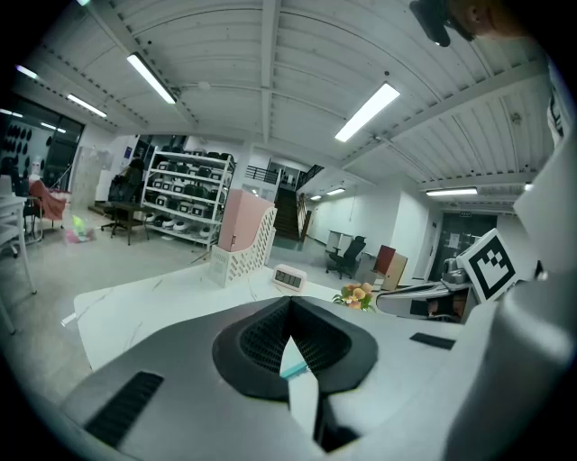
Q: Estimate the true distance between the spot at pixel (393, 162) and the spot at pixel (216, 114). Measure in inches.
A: About 155.3 inches.
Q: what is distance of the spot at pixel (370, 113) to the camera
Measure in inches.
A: About 45.2 inches.
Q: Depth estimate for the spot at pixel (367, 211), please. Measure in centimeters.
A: About 354.2 centimeters.
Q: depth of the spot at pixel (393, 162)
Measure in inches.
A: About 93.1 inches.
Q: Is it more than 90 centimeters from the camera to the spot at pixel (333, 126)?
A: Yep.
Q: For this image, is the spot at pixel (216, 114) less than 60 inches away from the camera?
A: Nope.
